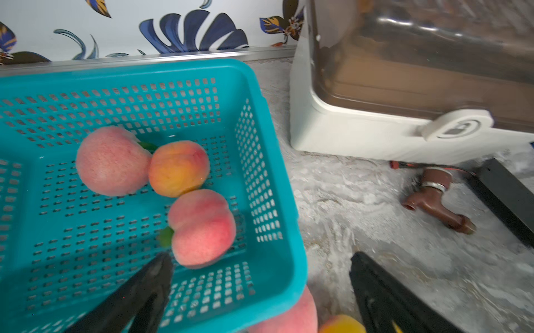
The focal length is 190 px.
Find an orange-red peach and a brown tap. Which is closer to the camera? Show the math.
Orange-red peach: at (112, 158), depth: about 20.6 cm
Brown tap: at (425, 199), depth: about 29.7 cm
Comparison: 20.6 < 29.7
Answer: orange-red peach
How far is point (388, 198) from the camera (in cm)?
31.0
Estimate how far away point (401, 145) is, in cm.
26.3
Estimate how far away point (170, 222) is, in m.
0.213
